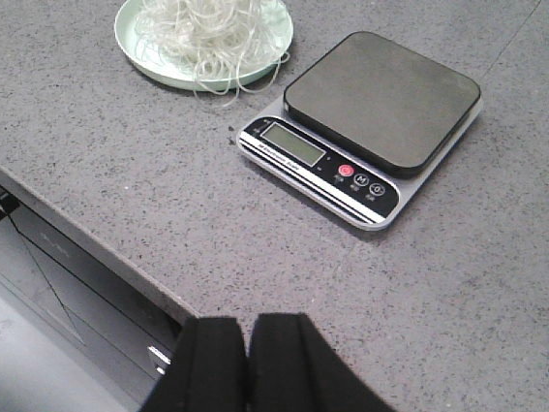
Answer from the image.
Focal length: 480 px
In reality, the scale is 14.1 centimetres wide.
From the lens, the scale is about 39.7 centimetres away.
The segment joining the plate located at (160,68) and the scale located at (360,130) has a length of 20.6 centimetres.
